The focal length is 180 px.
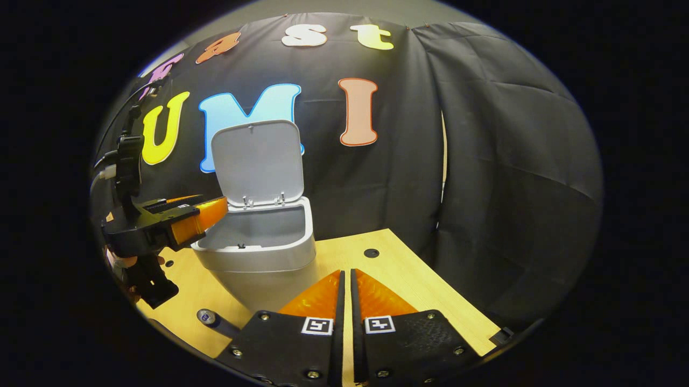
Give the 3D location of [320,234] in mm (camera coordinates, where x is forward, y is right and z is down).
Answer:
(664, -98, 162)

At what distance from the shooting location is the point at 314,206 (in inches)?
24.07

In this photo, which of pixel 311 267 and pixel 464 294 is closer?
pixel 311 267

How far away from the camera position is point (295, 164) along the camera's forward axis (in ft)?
1.092

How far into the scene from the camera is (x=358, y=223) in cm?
69.9

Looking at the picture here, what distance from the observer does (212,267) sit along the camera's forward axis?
0.626ft

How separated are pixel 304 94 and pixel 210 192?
0.488m

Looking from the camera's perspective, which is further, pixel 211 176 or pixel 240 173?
pixel 211 176

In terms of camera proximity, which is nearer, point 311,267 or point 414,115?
point 311,267

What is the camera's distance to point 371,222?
0.720 m

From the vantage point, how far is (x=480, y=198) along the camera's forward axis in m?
0.459

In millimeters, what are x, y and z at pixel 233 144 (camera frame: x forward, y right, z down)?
(278, -226, -125)

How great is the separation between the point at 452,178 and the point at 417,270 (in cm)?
38.8

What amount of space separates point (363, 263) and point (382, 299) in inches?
18.31

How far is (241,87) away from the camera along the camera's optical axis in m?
0.376

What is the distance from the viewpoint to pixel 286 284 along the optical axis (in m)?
0.230

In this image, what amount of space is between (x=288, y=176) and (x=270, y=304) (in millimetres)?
304
